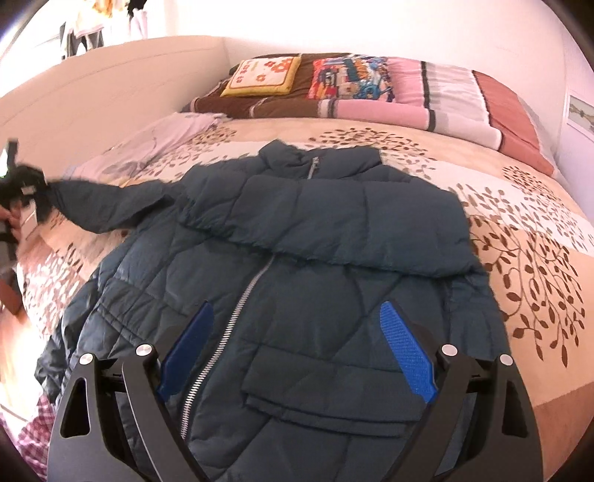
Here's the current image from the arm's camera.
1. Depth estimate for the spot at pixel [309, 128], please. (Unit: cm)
69.0 cm
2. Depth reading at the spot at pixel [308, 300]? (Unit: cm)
20.4 cm
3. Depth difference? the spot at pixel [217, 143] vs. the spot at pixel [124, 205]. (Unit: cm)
32.2 cm
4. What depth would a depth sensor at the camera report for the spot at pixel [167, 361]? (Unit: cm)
6.5 cm
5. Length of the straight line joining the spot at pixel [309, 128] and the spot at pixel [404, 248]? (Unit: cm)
60.8 cm
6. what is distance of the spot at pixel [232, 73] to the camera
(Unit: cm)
107.9 cm
